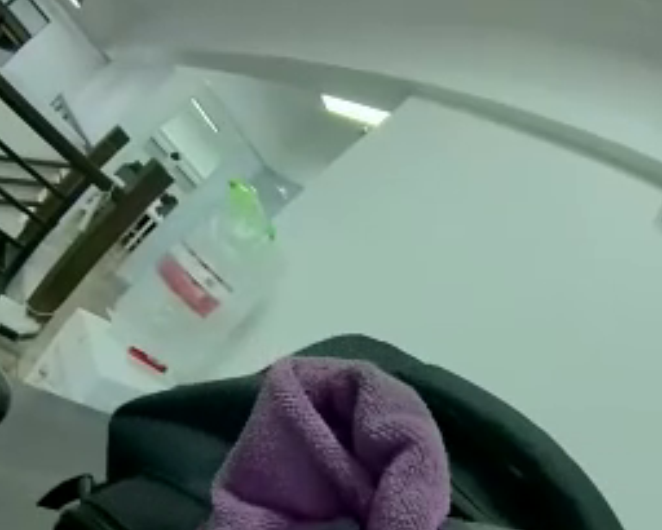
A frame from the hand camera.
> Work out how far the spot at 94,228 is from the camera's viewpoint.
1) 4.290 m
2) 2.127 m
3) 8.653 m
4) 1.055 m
2) 2.127 m
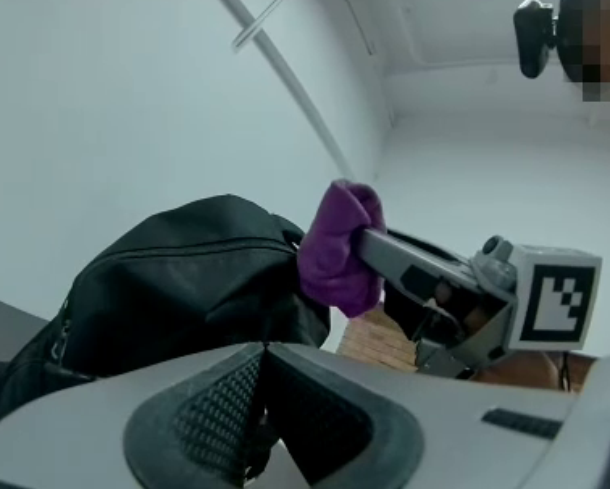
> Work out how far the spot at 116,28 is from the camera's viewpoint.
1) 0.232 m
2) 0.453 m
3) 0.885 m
2) 0.453 m
